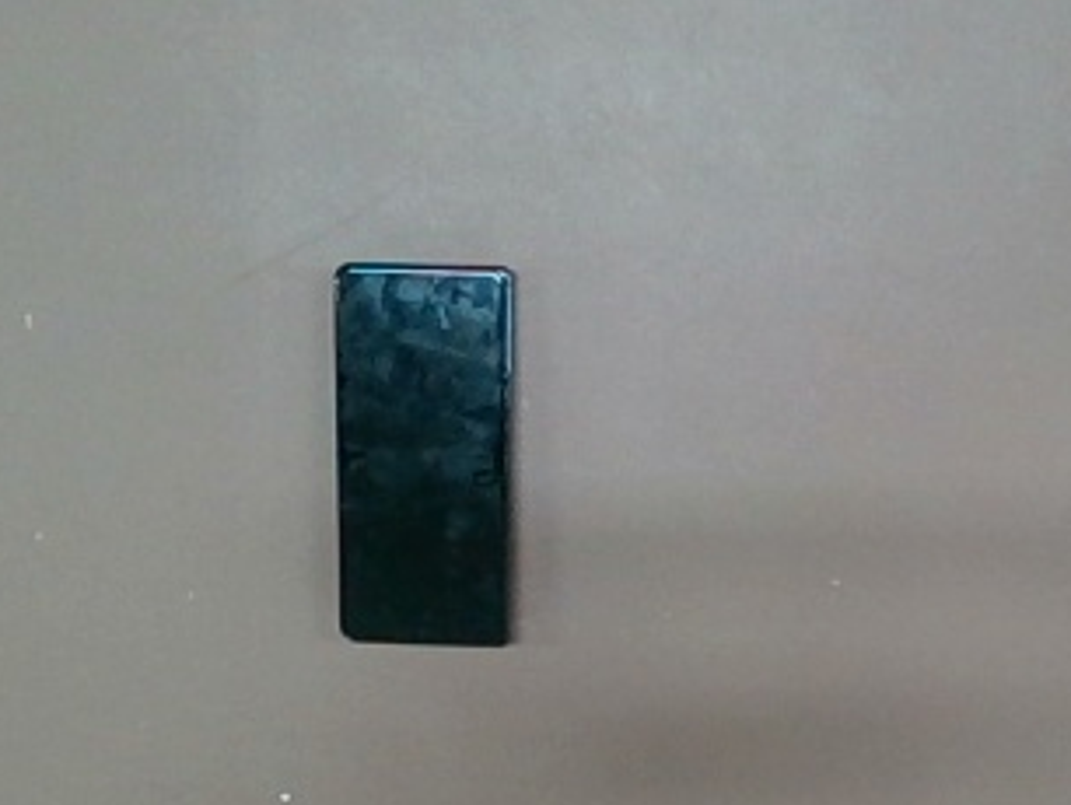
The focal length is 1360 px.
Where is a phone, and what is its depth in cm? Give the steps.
Location: (428, 334)
Edges: (423, 267), (423, 642)
Apparent size = 642 - 267 = 375 px
Physical size: about 15.6 cm
Distance = focal length * physical size / apparent size = 1360 * 15.6 / 375 = 56.6 cm
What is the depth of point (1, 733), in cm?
59.3
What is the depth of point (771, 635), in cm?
58.0
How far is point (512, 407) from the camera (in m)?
0.56
